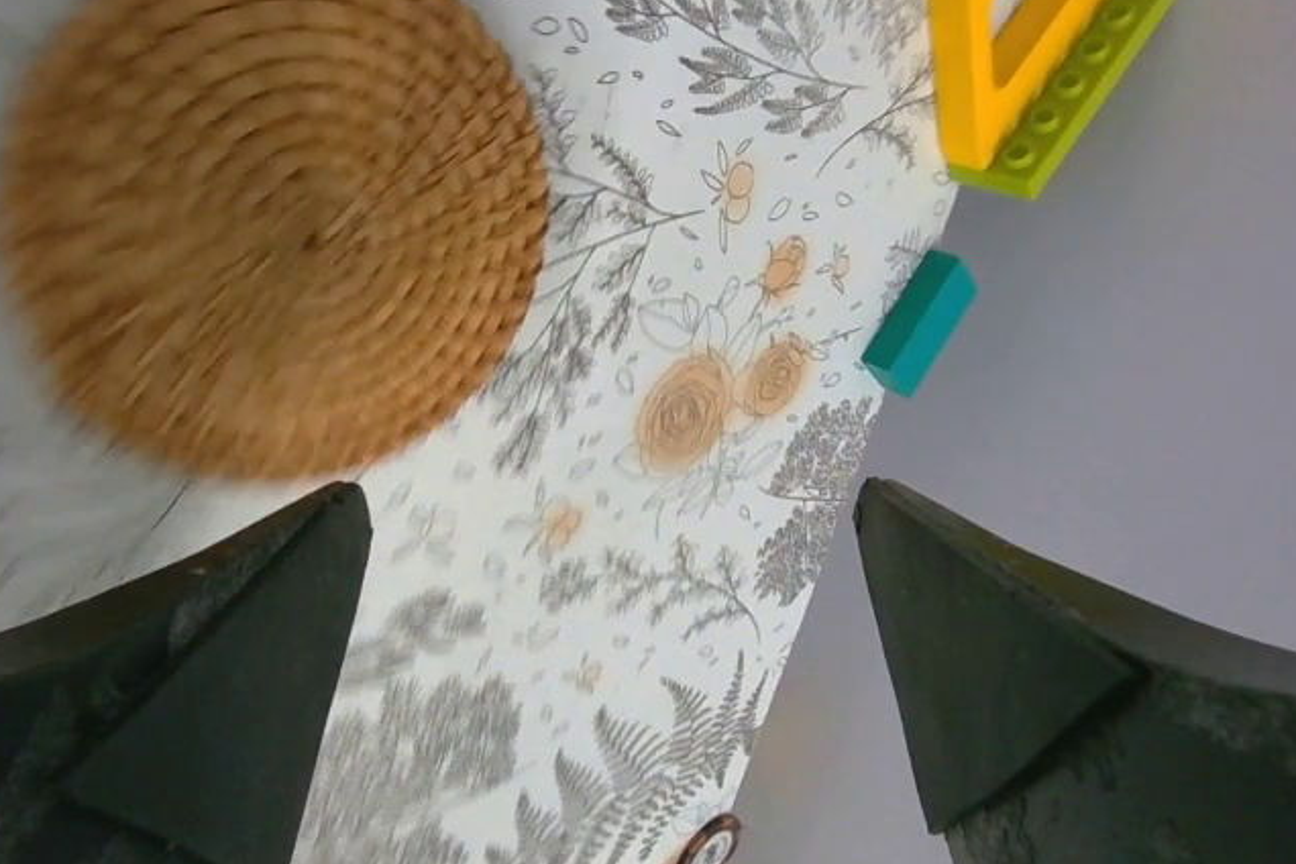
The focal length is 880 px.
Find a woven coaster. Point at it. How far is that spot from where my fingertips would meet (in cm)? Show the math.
Where the fingertips would meet: at (610, 500), depth ≈ 14.9 cm
Woven coaster: at (274, 217), depth ≈ 16.4 cm
Ahead = object depth − fingertip depth = 16.4 − 14.9 = 1.5 cm
Right of the fingertips ≈ -6.3 cm
Down from the fingertips ≈ -5.1 cm
Distance = √(ahead² + right² + down²) = √(1.5² + (-6.3)² + (-5.1)²) = 8.2 cm
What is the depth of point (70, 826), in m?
0.070
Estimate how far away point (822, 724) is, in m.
0.392
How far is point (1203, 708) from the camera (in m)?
0.062
